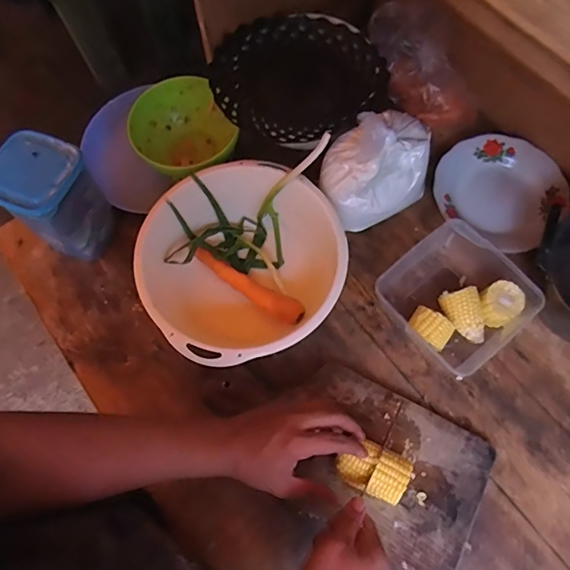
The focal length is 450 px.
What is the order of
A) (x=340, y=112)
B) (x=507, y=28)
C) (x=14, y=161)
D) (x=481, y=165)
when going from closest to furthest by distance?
1. (x=507, y=28)
2. (x=14, y=161)
3. (x=340, y=112)
4. (x=481, y=165)

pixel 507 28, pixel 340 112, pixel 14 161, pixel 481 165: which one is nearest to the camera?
pixel 507 28

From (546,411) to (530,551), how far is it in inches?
6.20

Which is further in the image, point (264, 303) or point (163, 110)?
point (163, 110)

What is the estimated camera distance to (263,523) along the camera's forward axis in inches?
20.23

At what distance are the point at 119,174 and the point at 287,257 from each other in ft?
0.968

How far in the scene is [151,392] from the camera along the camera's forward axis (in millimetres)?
559

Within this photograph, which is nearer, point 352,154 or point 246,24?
point 352,154

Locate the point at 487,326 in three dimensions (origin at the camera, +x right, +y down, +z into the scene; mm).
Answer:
(262, 54, 589)

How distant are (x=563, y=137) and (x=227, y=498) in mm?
627

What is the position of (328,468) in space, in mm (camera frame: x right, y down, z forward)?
(50, 213, 527)

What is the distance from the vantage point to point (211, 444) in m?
0.443

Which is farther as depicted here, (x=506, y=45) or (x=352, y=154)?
(x=352, y=154)

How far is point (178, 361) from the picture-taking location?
0.573 meters

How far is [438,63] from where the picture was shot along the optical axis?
1.963ft

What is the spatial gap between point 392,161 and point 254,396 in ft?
1.101

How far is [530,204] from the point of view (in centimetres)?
63.7

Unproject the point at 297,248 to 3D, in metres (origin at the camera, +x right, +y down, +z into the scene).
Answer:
(0.017, -0.048, 0.604)

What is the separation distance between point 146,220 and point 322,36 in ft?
1.204

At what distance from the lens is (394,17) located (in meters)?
0.575

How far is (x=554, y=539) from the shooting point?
507mm

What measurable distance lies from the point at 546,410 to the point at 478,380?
8.6 centimetres

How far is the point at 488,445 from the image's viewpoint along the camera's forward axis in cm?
53.2
